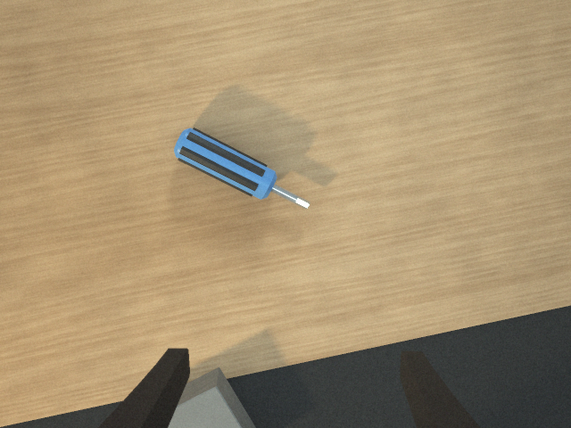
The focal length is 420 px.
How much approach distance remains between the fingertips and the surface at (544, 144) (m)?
0.213 m

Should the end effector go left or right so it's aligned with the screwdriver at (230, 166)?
left

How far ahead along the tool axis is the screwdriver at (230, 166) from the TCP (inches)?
6.3 in

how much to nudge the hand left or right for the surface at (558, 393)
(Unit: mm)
228 mm right

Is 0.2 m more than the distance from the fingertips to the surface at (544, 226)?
nope

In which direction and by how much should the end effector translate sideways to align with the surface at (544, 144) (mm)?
189 mm right

